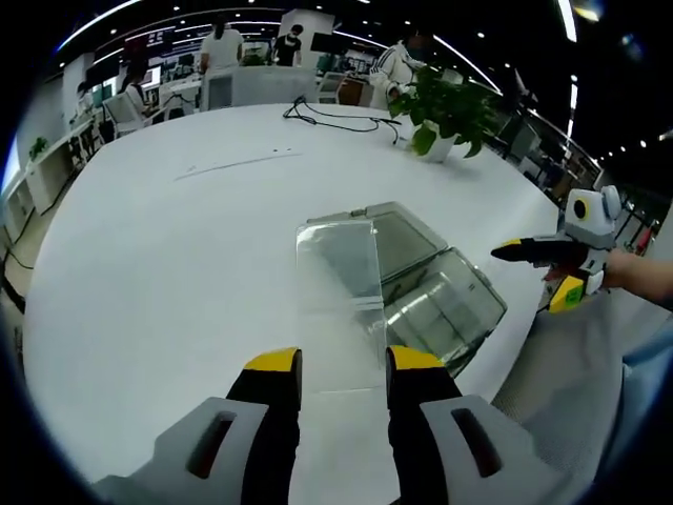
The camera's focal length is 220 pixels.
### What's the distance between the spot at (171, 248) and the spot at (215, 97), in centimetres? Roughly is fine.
Somewhere around 152 centimetres.

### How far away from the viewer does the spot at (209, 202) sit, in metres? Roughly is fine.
Approximately 0.30 metres.

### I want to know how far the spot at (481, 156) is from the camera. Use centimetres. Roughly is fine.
Somewhere near 102 centimetres.

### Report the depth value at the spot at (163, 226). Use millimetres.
Looks like 249 millimetres.

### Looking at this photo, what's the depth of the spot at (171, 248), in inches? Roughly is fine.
Its depth is about 9 inches.

